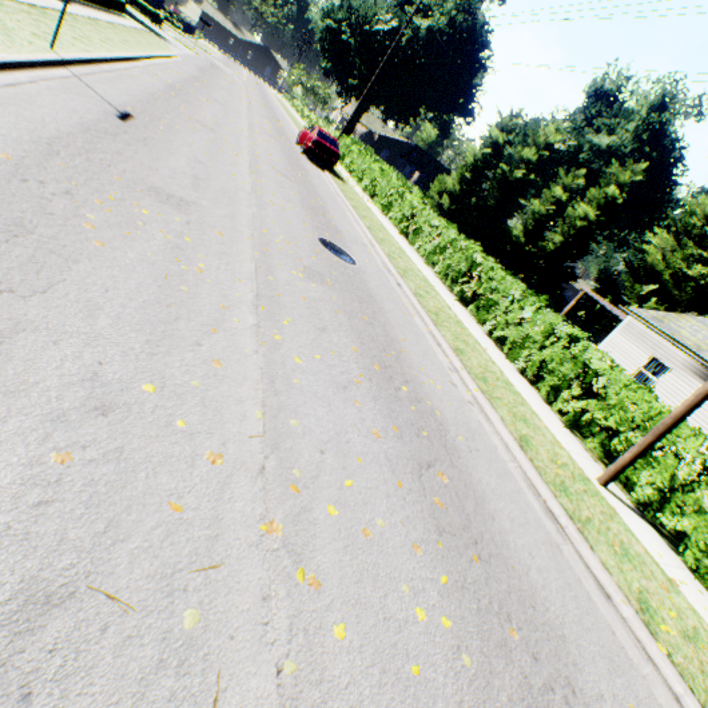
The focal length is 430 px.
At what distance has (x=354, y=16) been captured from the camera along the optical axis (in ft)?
131

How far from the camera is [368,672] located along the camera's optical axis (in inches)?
106

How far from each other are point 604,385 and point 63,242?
10.7m

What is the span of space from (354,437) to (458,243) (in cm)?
1272

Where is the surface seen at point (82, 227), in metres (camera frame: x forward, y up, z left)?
(4.62, 1.37, 2.90)

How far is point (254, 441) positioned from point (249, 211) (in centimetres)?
632

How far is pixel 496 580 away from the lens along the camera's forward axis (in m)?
4.08

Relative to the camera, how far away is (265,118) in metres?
26.6

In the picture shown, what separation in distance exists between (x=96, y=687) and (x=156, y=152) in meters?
8.56

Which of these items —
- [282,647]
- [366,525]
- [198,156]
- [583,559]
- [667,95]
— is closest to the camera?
[282,647]

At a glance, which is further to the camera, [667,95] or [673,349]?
[667,95]

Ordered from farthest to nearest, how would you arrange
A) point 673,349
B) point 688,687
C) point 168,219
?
point 673,349, point 168,219, point 688,687

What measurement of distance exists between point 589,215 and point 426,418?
45544 millimetres

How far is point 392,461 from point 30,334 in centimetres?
334

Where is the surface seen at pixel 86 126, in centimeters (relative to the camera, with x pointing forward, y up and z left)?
(705, 380, 443)

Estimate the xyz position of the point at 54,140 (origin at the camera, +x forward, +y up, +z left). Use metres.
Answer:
(5.90, 2.96, 4.13)

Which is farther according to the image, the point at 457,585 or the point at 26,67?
the point at 26,67

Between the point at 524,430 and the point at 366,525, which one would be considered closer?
the point at 366,525

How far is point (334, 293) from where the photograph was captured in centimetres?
778

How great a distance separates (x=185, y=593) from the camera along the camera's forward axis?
2.43 meters

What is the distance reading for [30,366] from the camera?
2.95 metres

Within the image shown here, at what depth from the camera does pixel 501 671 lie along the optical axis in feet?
10.8

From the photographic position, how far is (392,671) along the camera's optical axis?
2.78 m
